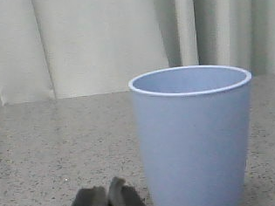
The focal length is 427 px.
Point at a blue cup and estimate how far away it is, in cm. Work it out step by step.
Position in the image: (191, 149)
Edges: (140, 152), (247, 152)
Span in the image = 247 - 140 = 107 px
Physical span ≈ 6.8 cm
Distance = focal length × physical span / span in the image = 427 × 6.8 / 107 = 27.1 cm
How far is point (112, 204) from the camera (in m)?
0.108
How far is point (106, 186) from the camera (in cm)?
37.6
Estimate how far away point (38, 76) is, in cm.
67.3
